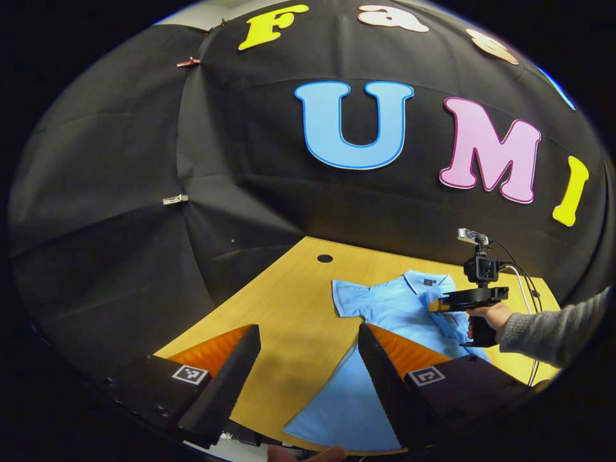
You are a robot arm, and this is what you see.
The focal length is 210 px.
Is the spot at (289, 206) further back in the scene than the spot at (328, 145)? yes
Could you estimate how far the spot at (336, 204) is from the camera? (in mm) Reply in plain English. The image puts the spot at (336, 204) at a depth of 648 millimetres.
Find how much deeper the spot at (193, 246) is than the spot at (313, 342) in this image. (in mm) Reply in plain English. The spot at (193, 246) sits deeper in the scene than the spot at (313, 342), by 340 millimetres.
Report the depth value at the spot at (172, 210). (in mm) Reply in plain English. The spot at (172, 210) appears at a camera distance of 584 millimetres.
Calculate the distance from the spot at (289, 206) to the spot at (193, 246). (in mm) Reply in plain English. The 3D distance between the spot at (289, 206) and the spot at (193, 246) comes to 396 millimetres.
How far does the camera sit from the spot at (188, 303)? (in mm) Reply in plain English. The distance from the camera to the spot at (188, 303) comes out to 676 millimetres.
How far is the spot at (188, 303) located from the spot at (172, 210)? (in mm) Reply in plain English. The estimated distance from the spot at (172, 210) to the spot at (188, 303) is 422 millimetres.
